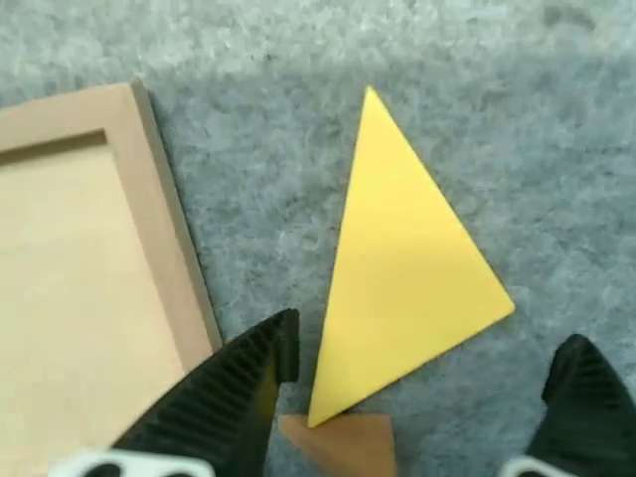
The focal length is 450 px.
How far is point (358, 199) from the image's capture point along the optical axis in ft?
0.376

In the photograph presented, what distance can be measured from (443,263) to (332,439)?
0.200 feet

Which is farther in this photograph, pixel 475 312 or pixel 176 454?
pixel 475 312

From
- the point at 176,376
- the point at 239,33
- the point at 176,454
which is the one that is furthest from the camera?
the point at 176,376

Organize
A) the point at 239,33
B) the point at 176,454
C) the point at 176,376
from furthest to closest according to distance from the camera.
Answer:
the point at 176,376 → the point at 239,33 → the point at 176,454

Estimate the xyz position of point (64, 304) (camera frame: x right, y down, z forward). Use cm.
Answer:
(-7.7, 1.9, 13.0)

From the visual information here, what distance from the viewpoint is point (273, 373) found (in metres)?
0.105

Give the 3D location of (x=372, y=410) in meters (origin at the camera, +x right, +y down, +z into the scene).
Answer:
(0.013, 0.053, 0.139)

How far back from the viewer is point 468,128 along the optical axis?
114 millimetres

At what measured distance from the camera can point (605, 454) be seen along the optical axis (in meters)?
0.075

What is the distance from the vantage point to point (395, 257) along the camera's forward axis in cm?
11.7

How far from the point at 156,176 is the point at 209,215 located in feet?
0.058

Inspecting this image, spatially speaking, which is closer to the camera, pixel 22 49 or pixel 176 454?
pixel 176 454

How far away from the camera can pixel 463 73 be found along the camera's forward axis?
0.364 feet

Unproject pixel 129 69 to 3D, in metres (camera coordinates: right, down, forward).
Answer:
(-0.050, -0.043, 0.114)

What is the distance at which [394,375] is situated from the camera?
0.413ft

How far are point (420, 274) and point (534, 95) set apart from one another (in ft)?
0.172

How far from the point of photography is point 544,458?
0.242 ft

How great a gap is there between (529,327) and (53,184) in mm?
137

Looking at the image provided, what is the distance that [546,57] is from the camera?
0.109 m

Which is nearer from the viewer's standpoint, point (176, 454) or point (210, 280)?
point (176, 454)

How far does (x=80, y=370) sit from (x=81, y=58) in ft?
0.293

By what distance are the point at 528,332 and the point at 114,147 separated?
0.122 meters
